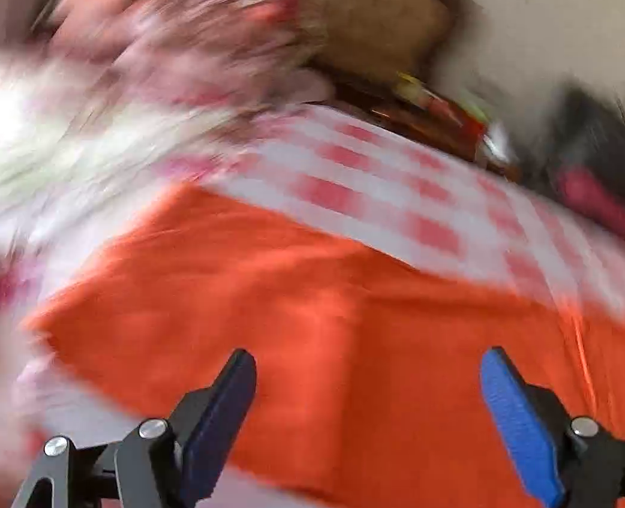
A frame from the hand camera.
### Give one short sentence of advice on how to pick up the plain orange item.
Pinch it gently at an edge or fold and lift it slowly so that it doesn't drag the covering beneath it.

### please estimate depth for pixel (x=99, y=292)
Looks like 19.1 centimetres.

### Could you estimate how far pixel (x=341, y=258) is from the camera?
Estimated at 26.3 centimetres.

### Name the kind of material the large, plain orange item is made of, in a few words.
Fabric or cloth

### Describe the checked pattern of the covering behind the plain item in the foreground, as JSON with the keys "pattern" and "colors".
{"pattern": "checked", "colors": ["red", "white"]}

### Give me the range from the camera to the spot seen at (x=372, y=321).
Somewhere near 22.7 centimetres.

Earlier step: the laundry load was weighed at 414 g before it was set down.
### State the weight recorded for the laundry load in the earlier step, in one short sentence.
The laundry load weighed 414 g.

